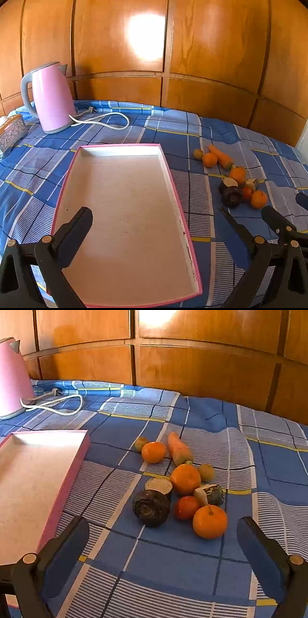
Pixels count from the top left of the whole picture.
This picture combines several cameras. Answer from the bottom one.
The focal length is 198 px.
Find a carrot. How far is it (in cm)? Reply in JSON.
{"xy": [179, 447], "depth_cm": 30.8}
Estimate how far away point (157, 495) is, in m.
0.218
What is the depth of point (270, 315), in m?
0.328
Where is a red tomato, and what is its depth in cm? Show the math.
Location: (187, 507)
Edges: (177, 518), (194, 497)
Size in the image = sqrt((194 - 177)^2 + (518 - 497)^2) = 27 px
True size: about 3.2 cm
Depth = focal length * true size / size in the image = 198 * 3.2 / 27 = 23.5 cm
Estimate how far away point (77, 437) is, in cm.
33.1
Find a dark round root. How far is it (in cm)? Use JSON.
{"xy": [151, 508], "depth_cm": 21.2}
